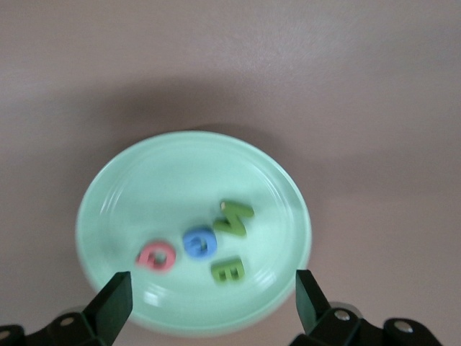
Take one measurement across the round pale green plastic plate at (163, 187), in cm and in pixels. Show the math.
True size ≈ 19.8 cm
Edge pixels: (109, 162), (281, 304)
Apparent size = √((281 - 109)² + (304 - 162)²) = 223 px
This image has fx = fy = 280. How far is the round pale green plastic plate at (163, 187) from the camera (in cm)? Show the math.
Depth = focal length · true size / apparent size = 280 · 19.8 / 223 = 24.9 cm
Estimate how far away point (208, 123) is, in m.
0.235
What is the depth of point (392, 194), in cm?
26.0
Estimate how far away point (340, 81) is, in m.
0.227
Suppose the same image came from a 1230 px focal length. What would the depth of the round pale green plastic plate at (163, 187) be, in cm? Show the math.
Depth = focal length · true size / apparent size = 1230 · 19.8 / 223 = 109.2 cm
